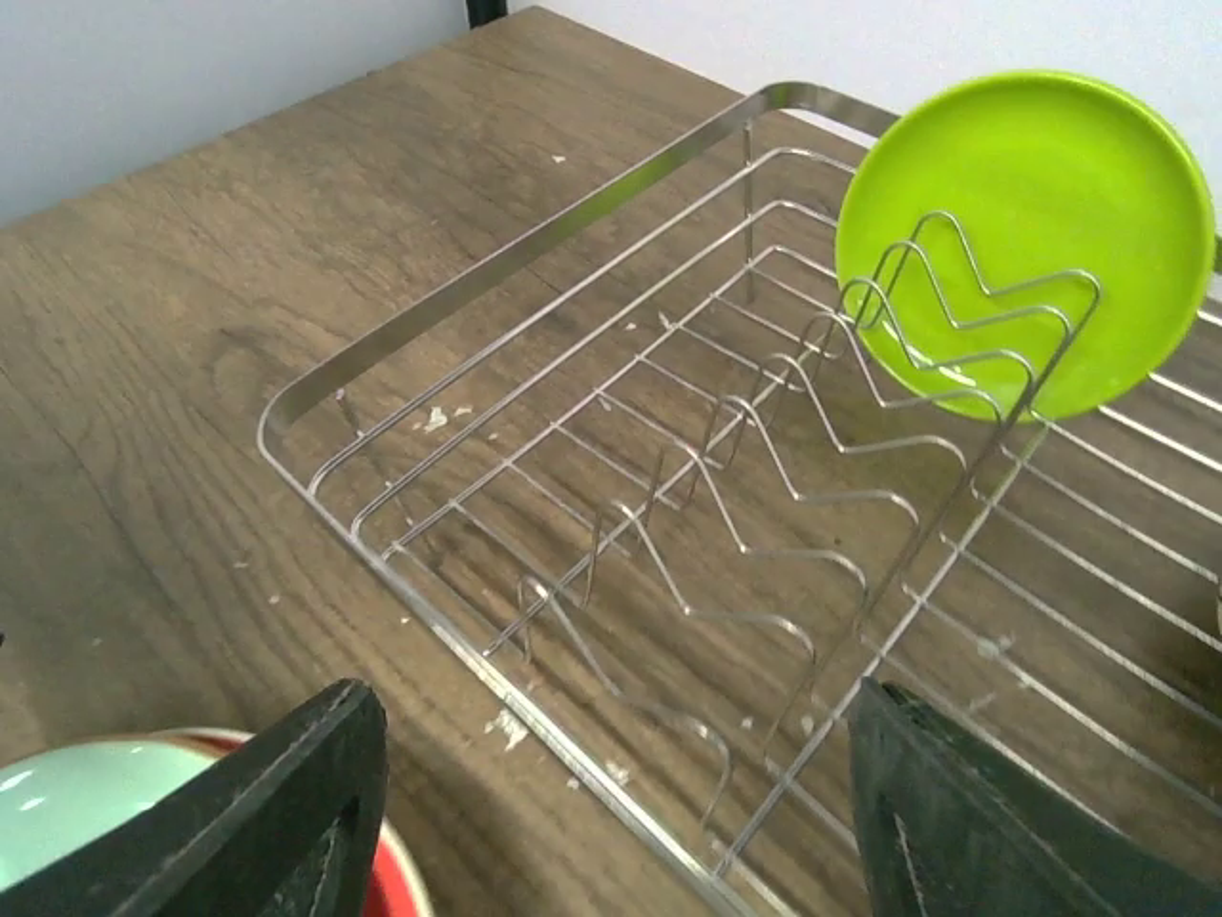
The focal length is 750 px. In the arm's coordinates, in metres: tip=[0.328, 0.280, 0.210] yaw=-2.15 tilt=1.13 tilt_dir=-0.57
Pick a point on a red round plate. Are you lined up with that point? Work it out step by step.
Red round plate: pixel (396, 887)
Spot straight below the gripper: below the picture
Error right in the picture ≈ -0.065 m
Error up in the picture ≈ 0.006 m
Picture right, in the arm's axes = (cos(yaw), sin(yaw)) = (cos(-2.15), sin(-2.15)) = (-0.547, -0.837)
Picture up, in the arm's axes = (-sin(yaw), cos(yaw)) = (0.837, -0.547)
Move = error right · picture right + error up · picture up = -0.065 · (-0.547, -0.837) + 0.006 · (0.837, -0.547) = (0.041, 0.051) m
Target = tip + move = (0.328, 0.280) + (0.041, 0.051) = (0.369, 0.331) m
Length of the move = √(0.041² + 0.051²) = 0.065 m
Lined up (within 0.02 m)? 0.065 ≥ 0.02, so no
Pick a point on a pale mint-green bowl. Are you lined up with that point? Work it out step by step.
Pale mint-green bowl: pixel (69, 793)
Spot straight below the gripper: below the picture
Error right in the picture ≈ -0.176 m
Error up in the picture ≈ 0.032 m
Picture right, in the arm's axes = (cos(yaw), sin(yaw)) = (cos(-2.15), sin(-2.15)) = (-0.547, -0.837)
Picture up, in the arm's axes = (-sin(yaw), cos(yaw)) = (0.837, -0.547)
Move = error right · picture right + error up · picture up = -0.176 · (-0.547, -0.837) + 0.032 · (0.837, -0.547) = (0.123, 0.130) m
Target = tip + move = (0.328, 0.280) + (0.123, 0.130) = (0.451, 0.410) m
Length of the move = √(0.123² + 0.130²) = 0.179 m
Lined up (within 0.02 m)? 0.179 ≥ 0.02, so no
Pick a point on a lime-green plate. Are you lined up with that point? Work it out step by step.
Lime-green plate: pixel (1062, 180)
Spot straight below the gripper: below the picture
Error right in the picture ≈ 0.182 m
Error up in the picture ≈ 0.250 m
Picture right, in the arm's axes = (cos(yaw), sin(yaw)) = (cos(-2.15), sin(-2.15)) = (-0.547, -0.837)
Picture up, in the arm's axes = (-sin(yaw), cos(yaw)) = (0.837, -0.547)
Move = error right · picture right + error up · picture up = 0.182 · (-0.547, -0.837) + 0.250 · (0.837, -0.547) = (0.110, -0.289) m
Target = tip + move = (0.328, 0.280) + (0.110, -0.289) = (0.438, -0.009) m
Length of the move = √(0.110² + (-0.289)²) = 0.309 m
Lined up (within 0.02 m)? 0.309 ≥ 0.02, so no
